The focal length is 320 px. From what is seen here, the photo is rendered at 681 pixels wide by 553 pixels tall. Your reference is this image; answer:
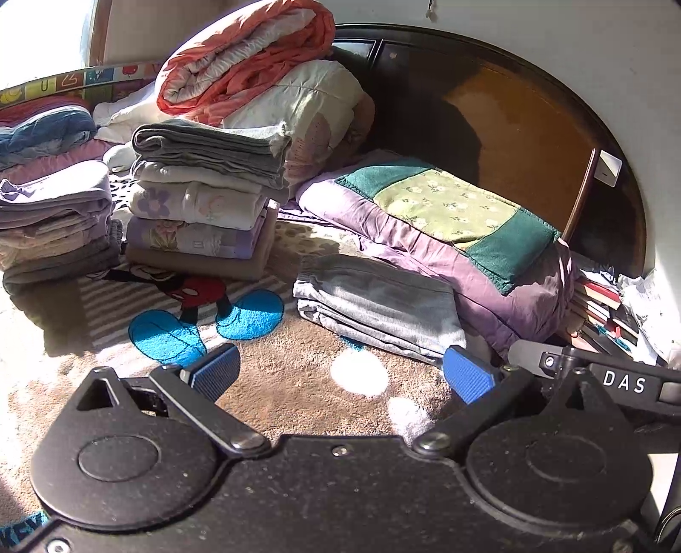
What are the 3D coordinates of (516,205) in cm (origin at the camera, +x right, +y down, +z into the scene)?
(38.9, -15.2, 61.9)

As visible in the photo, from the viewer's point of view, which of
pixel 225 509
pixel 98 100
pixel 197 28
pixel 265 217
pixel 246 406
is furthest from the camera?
pixel 197 28

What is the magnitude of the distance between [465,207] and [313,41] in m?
0.647

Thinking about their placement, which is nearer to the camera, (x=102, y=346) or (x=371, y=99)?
(x=102, y=346)

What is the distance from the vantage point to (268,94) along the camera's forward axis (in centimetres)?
71.0

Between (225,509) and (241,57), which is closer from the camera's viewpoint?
(225,509)

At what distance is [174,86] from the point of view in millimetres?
680

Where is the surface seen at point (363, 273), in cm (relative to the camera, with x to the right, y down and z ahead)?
(3.2, -0.1, 46.7)

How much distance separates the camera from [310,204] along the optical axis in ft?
2.228

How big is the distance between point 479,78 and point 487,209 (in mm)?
427

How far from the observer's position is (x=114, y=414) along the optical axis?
0.187 feet

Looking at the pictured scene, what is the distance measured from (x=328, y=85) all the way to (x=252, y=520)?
843mm

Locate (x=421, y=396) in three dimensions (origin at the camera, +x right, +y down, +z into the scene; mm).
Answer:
(92, 142, 342)

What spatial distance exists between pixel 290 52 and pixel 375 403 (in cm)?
88.2

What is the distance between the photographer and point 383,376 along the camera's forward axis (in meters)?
0.358

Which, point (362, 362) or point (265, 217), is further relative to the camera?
point (265, 217)

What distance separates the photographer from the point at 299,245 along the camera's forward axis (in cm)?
58.3

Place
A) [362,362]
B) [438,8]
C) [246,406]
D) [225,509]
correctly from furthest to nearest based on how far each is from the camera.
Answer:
[438,8], [362,362], [246,406], [225,509]

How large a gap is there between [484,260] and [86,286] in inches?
26.11

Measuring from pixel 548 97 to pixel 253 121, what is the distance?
0.766m

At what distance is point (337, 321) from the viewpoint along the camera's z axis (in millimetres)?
402

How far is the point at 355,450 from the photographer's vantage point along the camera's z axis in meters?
0.059

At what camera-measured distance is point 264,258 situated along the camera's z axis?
1.618 feet
